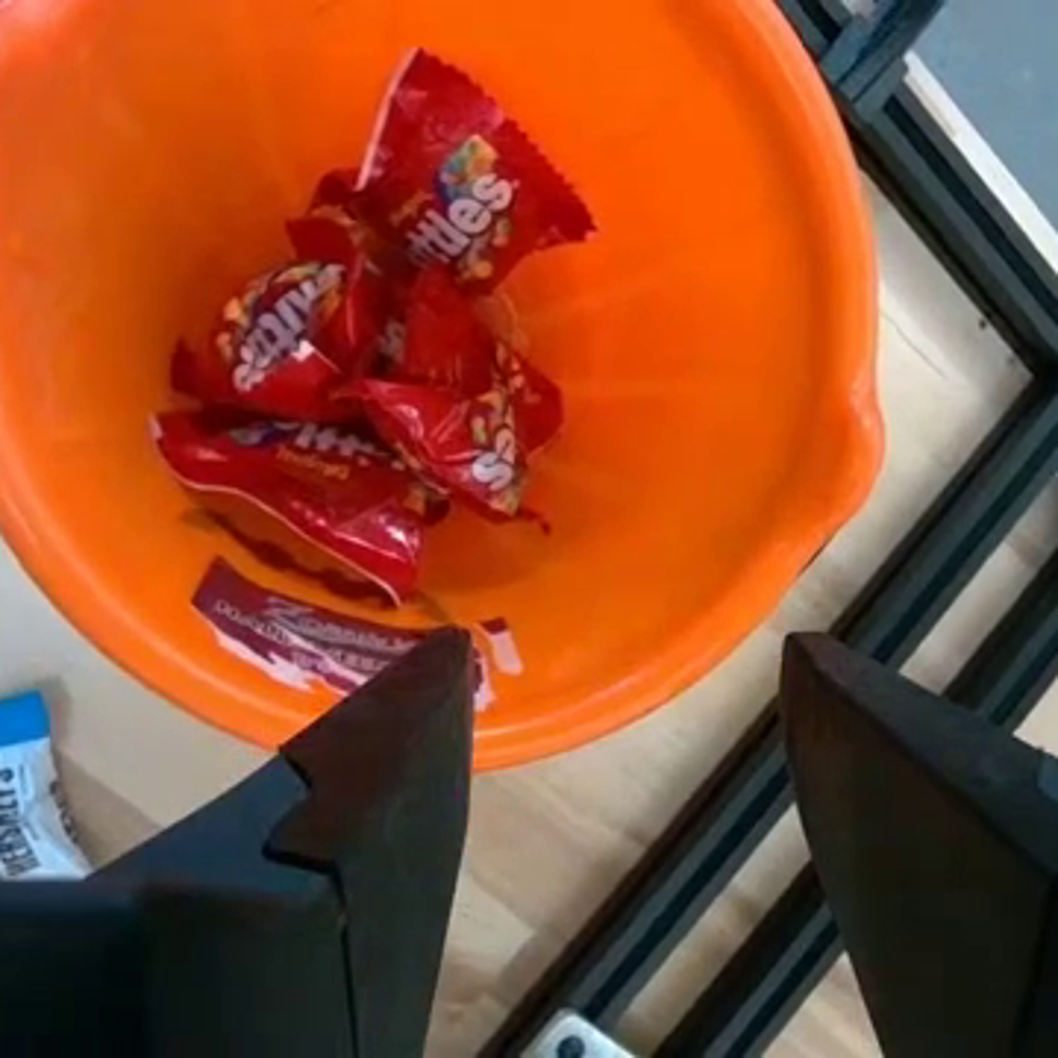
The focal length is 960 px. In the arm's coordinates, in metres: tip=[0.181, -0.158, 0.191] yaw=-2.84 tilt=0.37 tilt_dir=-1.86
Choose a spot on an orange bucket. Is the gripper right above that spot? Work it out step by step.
Orange bucket: pixel (806, 324)
Going straight down, the gripper lands at: (488, 567)
Offset right in the picture ≈ 0.058 m
Offset up in the picture ≈ 0.054 m
Picture right, in the arm's axes = (cos(yaw), sin(yaw)) = (cos(-2.84), sin(-2.84)) = (-0.955, -0.297)
Picture up, in the arm's axes = (-sin(yaw), cos(yaw)) = (0.297, -0.955)
Move = offset right · picture right + offset up · picture up = 0.058 · (-0.955, -0.297) + 0.054 · (0.297, -0.955) = (-0.039, -0.069) m
Target = tip + move = (0.181, -0.158) + (-0.039, -0.069) = (0.142, -0.227) m
Length of the move = √((-0.039)² + (-0.069)²) = 0.079 m
Lined up (within 0.02 m)? 0.079 ≥ 0.02, so no
